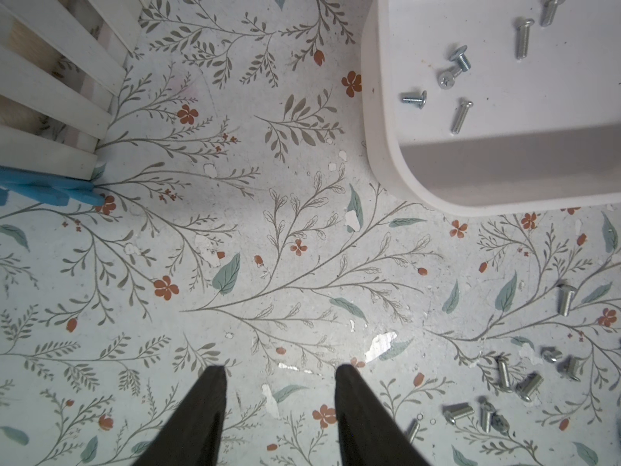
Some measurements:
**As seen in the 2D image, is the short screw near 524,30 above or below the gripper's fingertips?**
above

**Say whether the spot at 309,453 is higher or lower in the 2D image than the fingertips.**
lower

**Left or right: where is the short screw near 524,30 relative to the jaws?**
right

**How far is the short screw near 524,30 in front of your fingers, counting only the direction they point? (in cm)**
16.7

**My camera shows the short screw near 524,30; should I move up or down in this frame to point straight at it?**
up

